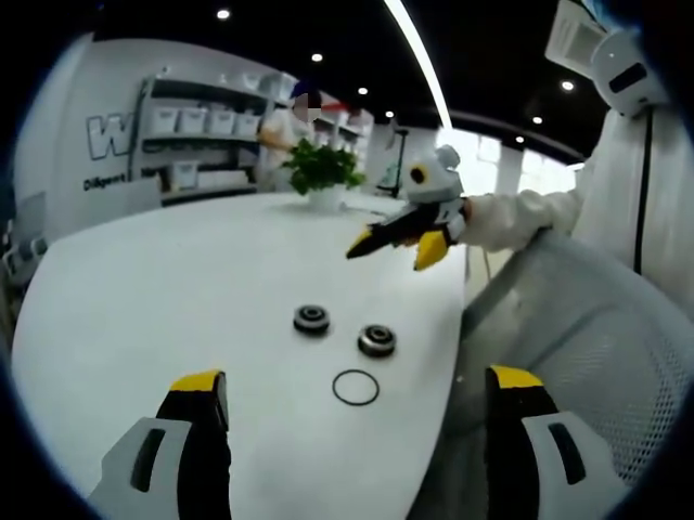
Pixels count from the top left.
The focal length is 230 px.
**Question:** From the camera, how far is the spot at x=394, y=319? Reply in plain English.
**Answer:** The depth of the spot at x=394, y=319 is 31 centimetres.

**Question:** Could you check which is nearer to the camera, the spot at x=452, y=254 or the spot at x=527, y=163? Reply in plain English.
**Answer:** In the comparison between the spot at x=452, y=254 and the spot at x=527, y=163, the closer to the camera is the spot at x=452, y=254.

**Question:** Which one's nearer, the spot at x=299, y=366 or the spot at x=239, y=126? Reply in plain English.
**Answer:** Of the spot at x=299, y=366 and the spot at x=239, y=126, the camera is closer to the spot at x=299, y=366.

